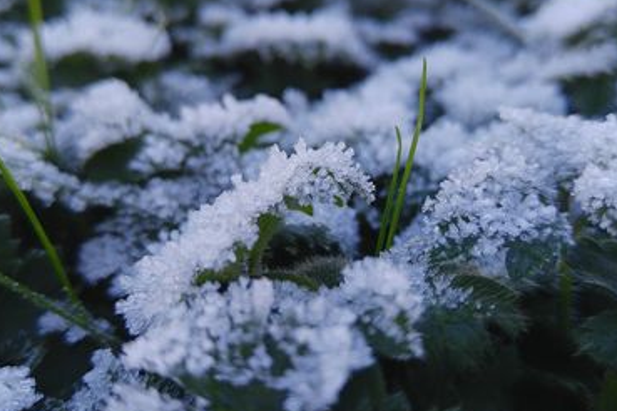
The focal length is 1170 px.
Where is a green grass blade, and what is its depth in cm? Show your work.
Location: (410, 161)
Edge pixels: (388, 248), (427, 62)
Span in pixels = sqrt((427 - 388)**2 + (248 - 62)**2) = 190 px
True span ~ 3.2 cm
Depth = focal length * true span / span in pixels = 1170 * 3.2 / 190 = 19.7 cm
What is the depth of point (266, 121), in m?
0.25
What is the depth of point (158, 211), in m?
0.23
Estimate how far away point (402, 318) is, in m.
0.17
